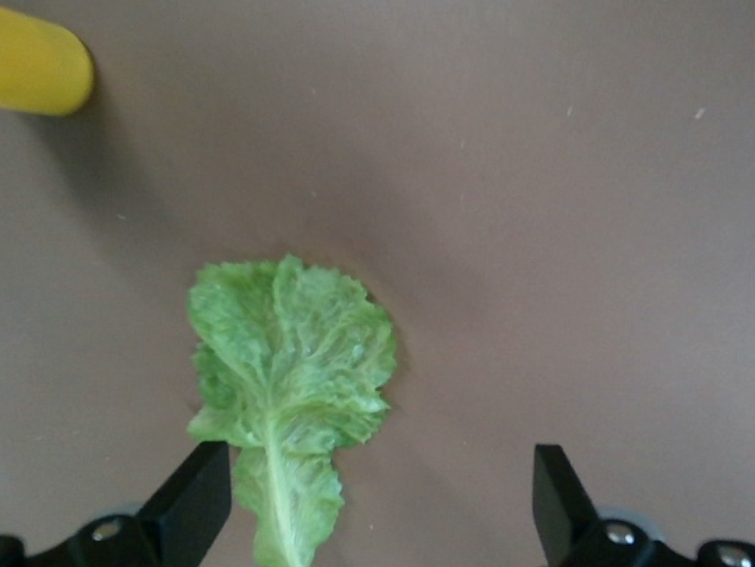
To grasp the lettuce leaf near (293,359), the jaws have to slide left.
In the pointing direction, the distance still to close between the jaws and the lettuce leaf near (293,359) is 105mm.
